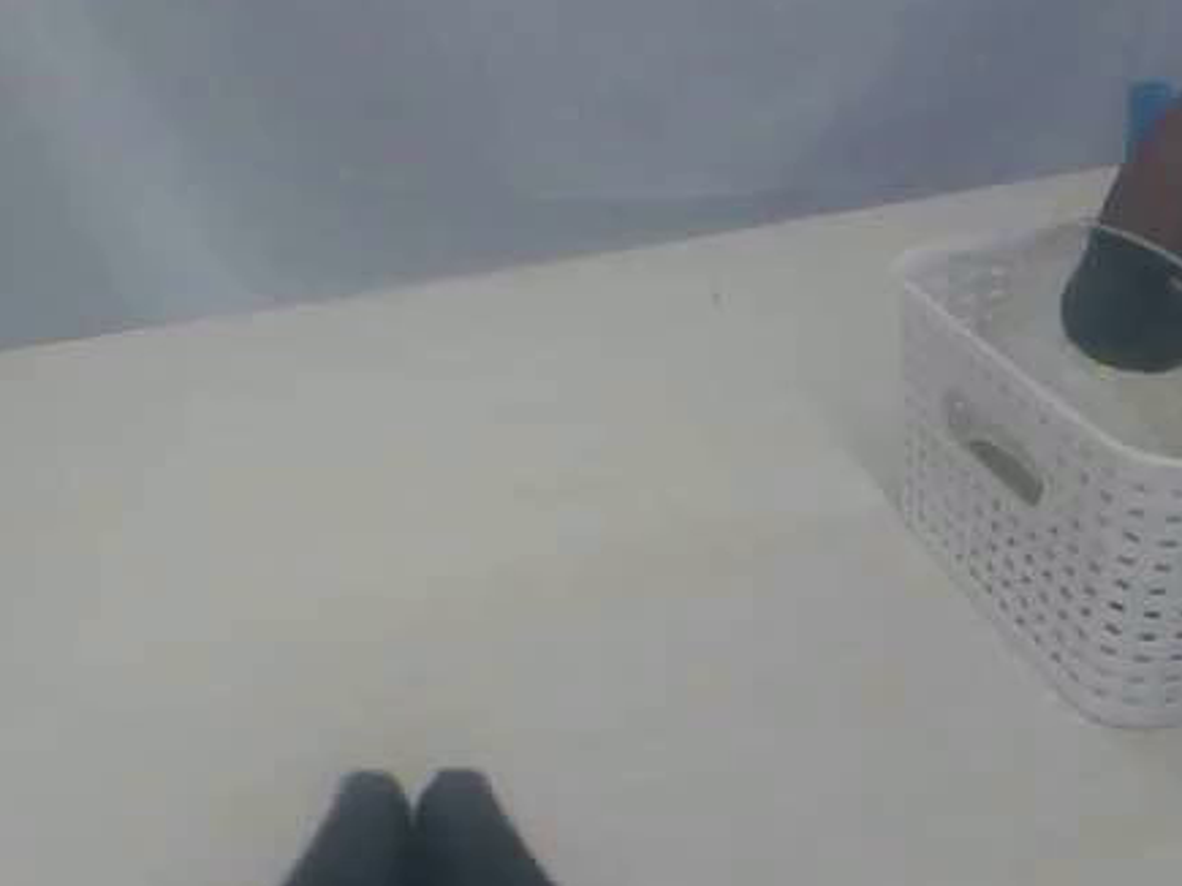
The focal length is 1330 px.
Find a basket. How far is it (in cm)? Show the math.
Location: (1109, 534)
Endpoints: (1093, 224), (1093, 716)
Apparent size = 716 - 224 = 492 px
True size ≈ 13.9 cm
Distance = focal length · true size / apparent size = 1330 · 13.9 / 492 = 37.6 cm
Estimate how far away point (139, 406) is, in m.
0.584
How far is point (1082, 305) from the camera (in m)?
0.383
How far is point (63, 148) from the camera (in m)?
0.667
